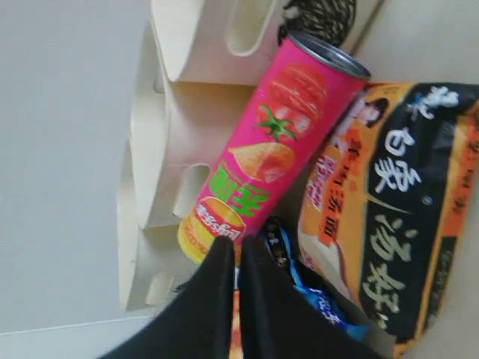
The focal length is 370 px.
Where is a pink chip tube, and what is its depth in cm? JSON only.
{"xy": [277, 142], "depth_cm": 27.4}
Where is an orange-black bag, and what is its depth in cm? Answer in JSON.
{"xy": [397, 224], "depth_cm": 20.9}
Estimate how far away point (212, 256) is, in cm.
10.0
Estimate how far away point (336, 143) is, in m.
0.272
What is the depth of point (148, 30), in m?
0.491
